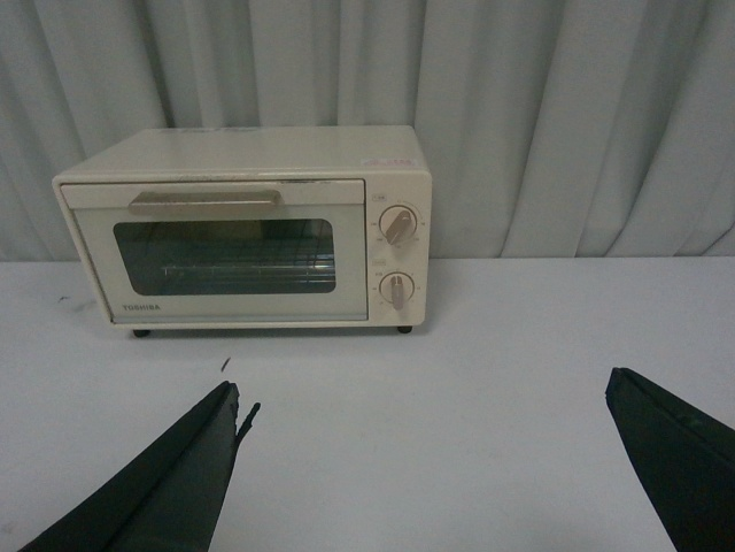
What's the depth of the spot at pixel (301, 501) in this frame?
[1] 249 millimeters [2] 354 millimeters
[2] 354 millimeters
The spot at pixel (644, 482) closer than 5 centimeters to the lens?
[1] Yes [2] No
[2] No
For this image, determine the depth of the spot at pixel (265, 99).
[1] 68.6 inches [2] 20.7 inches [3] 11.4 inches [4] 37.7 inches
[2] 20.7 inches
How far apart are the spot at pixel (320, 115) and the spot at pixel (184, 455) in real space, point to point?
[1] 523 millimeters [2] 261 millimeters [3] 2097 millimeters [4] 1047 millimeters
[1] 523 millimeters
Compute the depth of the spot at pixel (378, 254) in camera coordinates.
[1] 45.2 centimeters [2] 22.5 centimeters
[1] 45.2 centimeters
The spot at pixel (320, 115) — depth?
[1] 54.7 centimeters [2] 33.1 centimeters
[1] 54.7 centimeters
